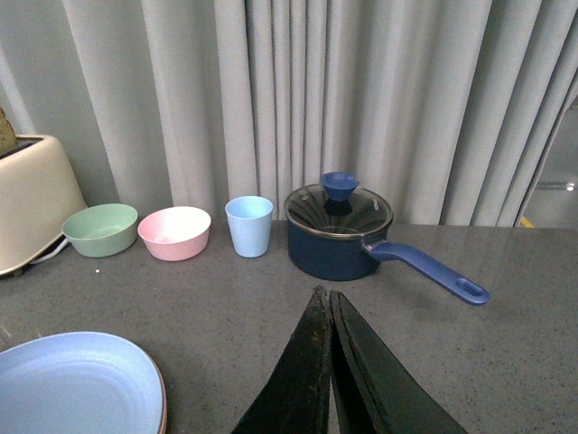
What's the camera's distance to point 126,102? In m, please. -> Looks like 0.611 m.
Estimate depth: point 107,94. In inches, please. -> Roughly 23.0 in.
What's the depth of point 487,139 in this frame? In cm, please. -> About 60.2 cm.
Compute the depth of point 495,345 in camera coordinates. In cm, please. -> It's 44.6 cm away.
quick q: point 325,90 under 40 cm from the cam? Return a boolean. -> false
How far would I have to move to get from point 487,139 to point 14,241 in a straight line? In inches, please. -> Approximately 29.9 in.
